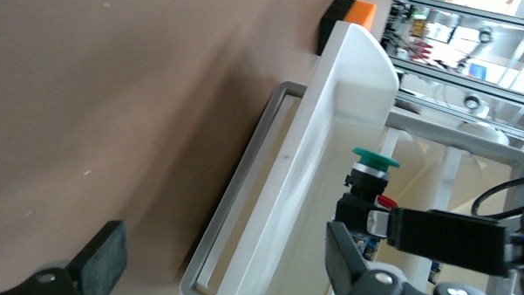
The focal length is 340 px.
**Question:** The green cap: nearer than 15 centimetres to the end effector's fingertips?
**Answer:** No

